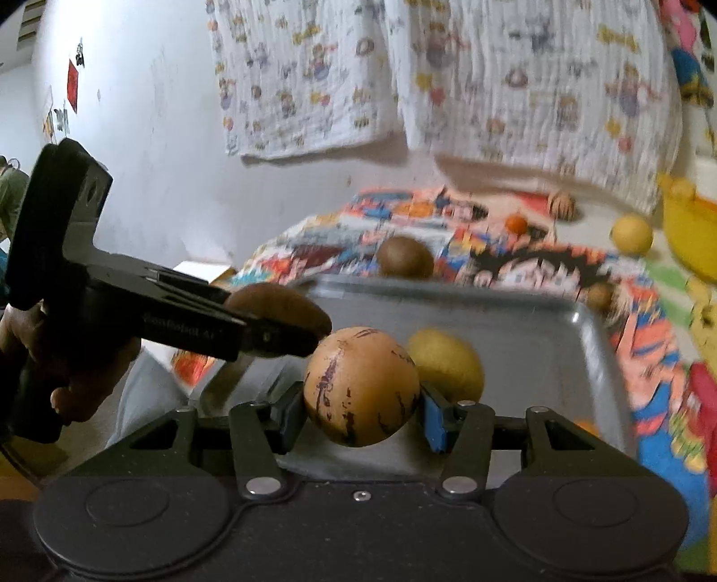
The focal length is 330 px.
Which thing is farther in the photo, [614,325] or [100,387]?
[614,325]

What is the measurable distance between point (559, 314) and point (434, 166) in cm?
41.1

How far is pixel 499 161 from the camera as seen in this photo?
0.47 m

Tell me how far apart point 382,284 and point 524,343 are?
14.3cm

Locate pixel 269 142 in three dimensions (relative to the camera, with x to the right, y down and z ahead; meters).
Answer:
(-0.222, -0.398, 0.709)

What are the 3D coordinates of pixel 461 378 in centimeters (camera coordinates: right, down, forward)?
(5.4, 3.8, 17.6)

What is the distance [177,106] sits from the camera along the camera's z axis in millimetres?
820

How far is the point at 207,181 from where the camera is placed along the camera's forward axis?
93.8cm

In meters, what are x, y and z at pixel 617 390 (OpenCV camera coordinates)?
(0.172, 0.055, 0.173)

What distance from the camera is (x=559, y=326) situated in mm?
255

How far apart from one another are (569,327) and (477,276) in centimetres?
12.9

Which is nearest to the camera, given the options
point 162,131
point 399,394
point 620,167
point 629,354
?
point 399,394

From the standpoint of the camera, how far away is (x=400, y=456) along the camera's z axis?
186mm

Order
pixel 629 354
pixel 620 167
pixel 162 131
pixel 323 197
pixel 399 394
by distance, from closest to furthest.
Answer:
pixel 399 394
pixel 629 354
pixel 620 167
pixel 323 197
pixel 162 131

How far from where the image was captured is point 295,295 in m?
0.22

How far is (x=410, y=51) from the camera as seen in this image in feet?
1.32

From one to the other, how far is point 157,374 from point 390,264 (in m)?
0.27

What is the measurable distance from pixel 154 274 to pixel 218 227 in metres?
0.96

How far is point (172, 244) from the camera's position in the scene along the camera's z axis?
129.9cm

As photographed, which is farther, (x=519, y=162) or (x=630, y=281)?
(x=519, y=162)

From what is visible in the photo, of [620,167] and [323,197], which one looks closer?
[620,167]

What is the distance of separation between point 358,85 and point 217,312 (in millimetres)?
545

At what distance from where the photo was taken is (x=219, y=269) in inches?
43.49
